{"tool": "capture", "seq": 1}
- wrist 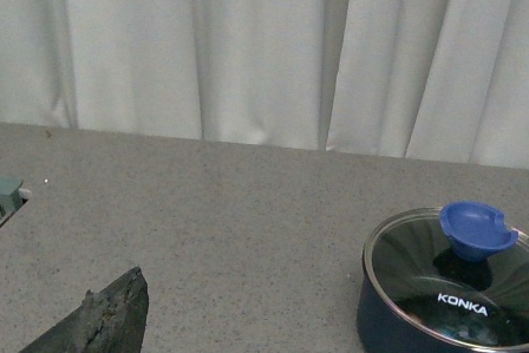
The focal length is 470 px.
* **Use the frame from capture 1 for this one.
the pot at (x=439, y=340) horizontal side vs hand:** right
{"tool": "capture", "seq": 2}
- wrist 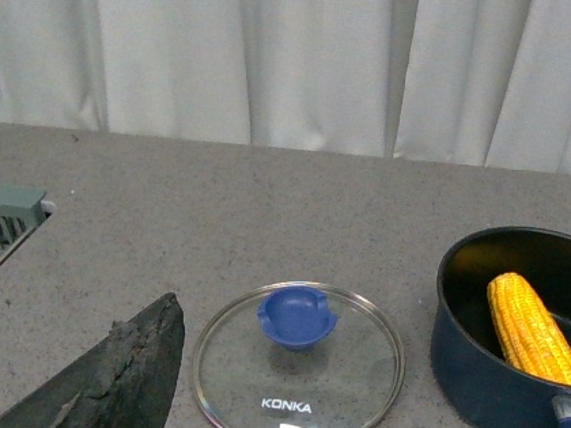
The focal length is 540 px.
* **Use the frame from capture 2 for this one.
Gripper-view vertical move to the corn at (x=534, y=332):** down
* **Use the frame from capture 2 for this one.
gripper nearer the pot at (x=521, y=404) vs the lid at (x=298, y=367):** pot
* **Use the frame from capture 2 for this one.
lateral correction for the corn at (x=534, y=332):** right
